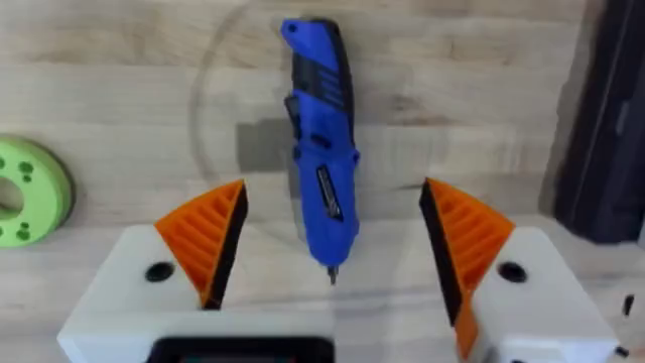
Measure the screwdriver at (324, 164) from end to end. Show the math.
True span: about 21.5 cm
Edge pixels: (310, 19), (336, 274)
Span in the image = sqrt((336 - 310)^2 + (274 - 19)^2) = 256 px
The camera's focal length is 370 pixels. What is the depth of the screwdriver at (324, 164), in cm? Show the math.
Depth = focal length * true span / span in the image = 370 * 21.5 / 256 = 31.1 cm
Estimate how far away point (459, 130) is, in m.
0.339
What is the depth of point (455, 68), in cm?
32.1
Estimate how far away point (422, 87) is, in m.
0.322
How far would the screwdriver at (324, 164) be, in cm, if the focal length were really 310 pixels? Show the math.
Depth = focal length * true span / span in the image = 310 * 21.5 / 256 = 26.0 cm
